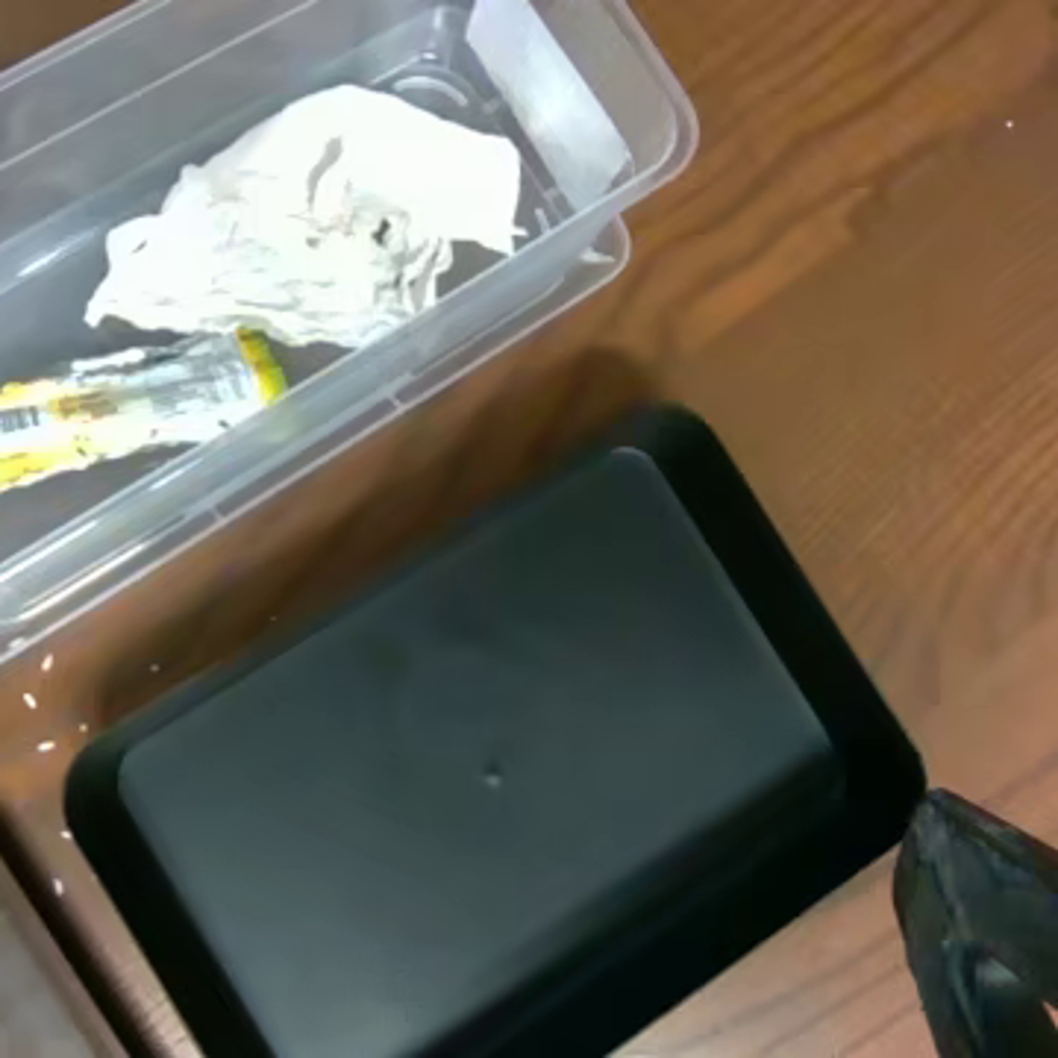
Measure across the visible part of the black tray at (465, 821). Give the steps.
Physical span ≈ 28.0 cm
Edge pixels: (178, 1001), (820, 610)
Span in the image = √((820 - 178)² + (1001 - 610)²) = 752 px
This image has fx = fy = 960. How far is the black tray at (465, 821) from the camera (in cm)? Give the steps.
Depth = focal length · physical span / span in the image = 960 · 28.0 / 752 = 35.7 cm
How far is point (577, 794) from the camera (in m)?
0.375
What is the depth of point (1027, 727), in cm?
39.7
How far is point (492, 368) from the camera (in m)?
0.394
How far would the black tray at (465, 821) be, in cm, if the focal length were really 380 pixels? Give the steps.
Depth = focal length · physical span / span in the image = 380 · 28.0 / 752 = 14.1 cm
